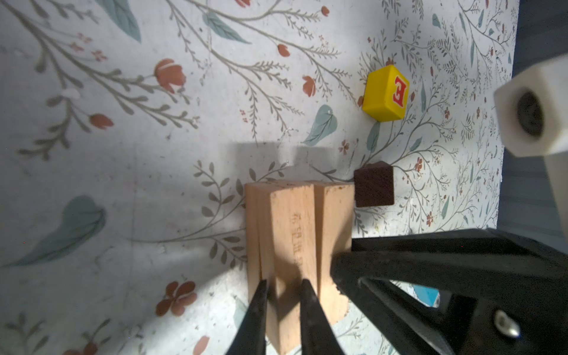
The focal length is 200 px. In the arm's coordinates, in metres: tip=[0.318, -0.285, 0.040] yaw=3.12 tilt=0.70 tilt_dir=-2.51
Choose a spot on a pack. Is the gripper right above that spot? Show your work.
Pack: at (295, 221)
Where the gripper would land: (282, 293)
Gap right in the picture ≈ 0.004 m
Gap up in the picture ≈ 0.032 m
Picture right, in the arm's axes = (cos(yaw), sin(yaw)) = (cos(3.12), sin(3.12)) = (-1.000, 0.022)
Picture up, in the arm's axes = (-sin(yaw), cos(yaw)) = (-0.022, -1.000)
Move = gap right * picture right + gap up * picture up = 0.004 * (-1.000, 0.022) + 0.032 * (-0.022, -1.000) = (-0.005, -0.032) m
Goal = tip + move = (0.318, -0.285) + (-0.005, -0.032) = (0.313, -0.317) m
Length of the move = sqrt((-0.005)^2 + (-0.032)^2) = 0.032 m
Lined up (within 0.02 m)? 0.032 >= 0.02, so no
